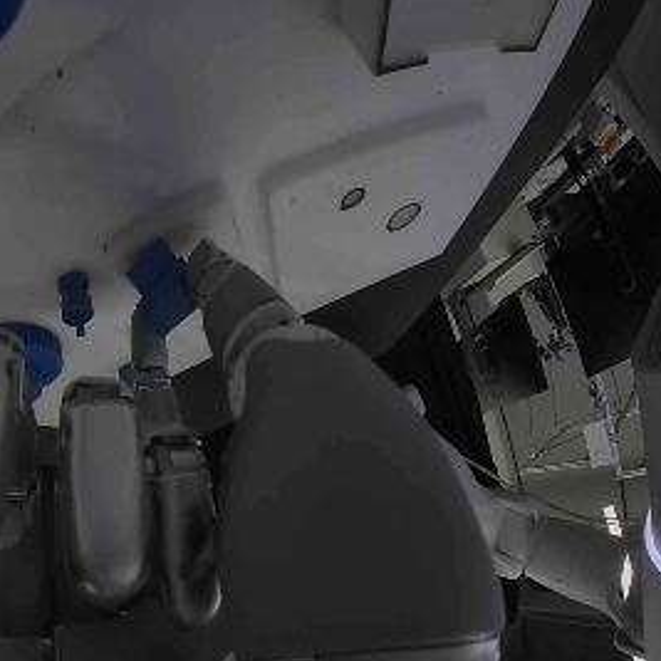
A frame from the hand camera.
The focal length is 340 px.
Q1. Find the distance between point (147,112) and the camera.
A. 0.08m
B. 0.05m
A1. A.

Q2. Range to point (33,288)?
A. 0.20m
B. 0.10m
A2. B.

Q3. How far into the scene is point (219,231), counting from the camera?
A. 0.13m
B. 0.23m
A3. A.

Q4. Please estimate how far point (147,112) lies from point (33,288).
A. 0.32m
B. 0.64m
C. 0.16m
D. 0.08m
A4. D.

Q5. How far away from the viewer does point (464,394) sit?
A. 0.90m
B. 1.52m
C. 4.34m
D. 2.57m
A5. B.

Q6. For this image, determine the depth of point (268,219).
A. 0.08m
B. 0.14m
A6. B.

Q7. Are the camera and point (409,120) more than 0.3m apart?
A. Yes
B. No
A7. B.

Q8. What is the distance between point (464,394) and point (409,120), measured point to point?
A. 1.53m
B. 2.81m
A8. A.

